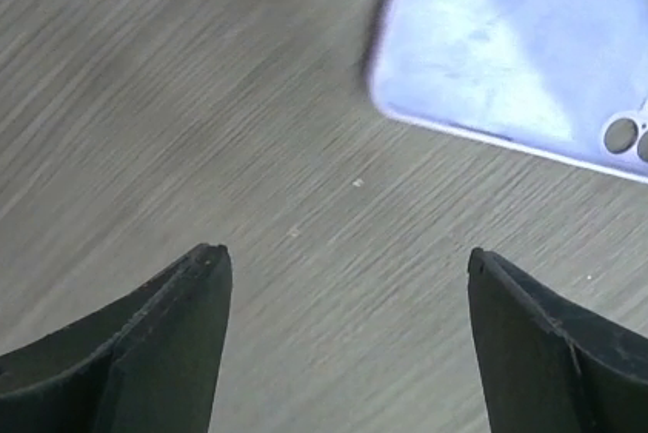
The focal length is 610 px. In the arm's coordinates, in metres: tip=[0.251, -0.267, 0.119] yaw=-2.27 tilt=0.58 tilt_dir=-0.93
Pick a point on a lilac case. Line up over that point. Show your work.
Lilac case: at (516, 45)
Where the gripper would land: (312, 149)
Offset right in the picture ~ 0.082 m
Offset up in the picture ~ 0.041 m
Picture right, in the arm's axes = (cos(yaw), sin(yaw)) = (cos(-2.27), sin(-2.27)) = (-0.644, -0.765)
Picture up, in the arm's axes = (-sin(yaw), cos(yaw)) = (0.765, -0.644)
Move = offset right * picture right + offset up * picture up = 0.082 * (-0.644, -0.765) + 0.041 * (0.765, -0.644) = (-0.021, -0.089) m
New position = tip + move = (0.251, -0.267) + (-0.021, -0.089) = (0.230, -0.356) m
Distance to move = sqrt((-0.021)**2 + (-0.089)**2) = 0.091 m
Already lined up (within 0.02 m)? 0.091 >= 0.02, so no
